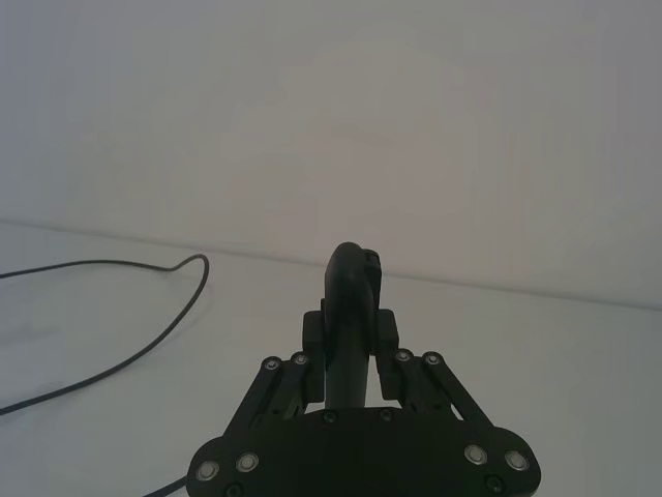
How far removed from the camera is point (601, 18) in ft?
1.179

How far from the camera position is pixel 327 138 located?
1.558 ft

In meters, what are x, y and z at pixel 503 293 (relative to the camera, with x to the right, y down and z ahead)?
(0.201, 0.053, 0.479)

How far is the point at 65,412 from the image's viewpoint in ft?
1.057

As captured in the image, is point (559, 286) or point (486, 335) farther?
point (559, 286)

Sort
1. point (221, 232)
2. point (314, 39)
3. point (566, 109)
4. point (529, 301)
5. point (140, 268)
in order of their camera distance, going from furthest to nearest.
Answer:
point (221, 232) > point (140, 268) > point (529, 301) > point (314, 39) > point (566, 109)

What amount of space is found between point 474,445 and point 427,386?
0.106 ft

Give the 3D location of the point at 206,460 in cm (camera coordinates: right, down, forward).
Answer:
(-3.1, 5.3, 10.0)

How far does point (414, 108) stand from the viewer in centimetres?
43.5

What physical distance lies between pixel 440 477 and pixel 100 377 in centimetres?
35.1

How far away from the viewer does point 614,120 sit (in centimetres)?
39.1

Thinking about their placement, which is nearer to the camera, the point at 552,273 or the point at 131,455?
the point at 131,455

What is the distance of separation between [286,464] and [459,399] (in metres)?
0.060

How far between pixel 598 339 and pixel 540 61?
0.283m

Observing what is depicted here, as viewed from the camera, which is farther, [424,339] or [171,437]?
[424,339]

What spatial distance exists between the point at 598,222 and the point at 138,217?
0.602 m

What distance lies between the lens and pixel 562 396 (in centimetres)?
34.8

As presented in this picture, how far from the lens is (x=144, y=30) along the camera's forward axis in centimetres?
47.5

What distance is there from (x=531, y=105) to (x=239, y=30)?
1.051ft

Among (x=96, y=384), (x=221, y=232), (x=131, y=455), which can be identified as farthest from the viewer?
(x=221, y=232)

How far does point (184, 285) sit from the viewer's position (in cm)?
49.1

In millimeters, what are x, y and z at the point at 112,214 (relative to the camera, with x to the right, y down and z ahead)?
(-335, -51, 612)

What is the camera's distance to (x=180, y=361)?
1.230ft
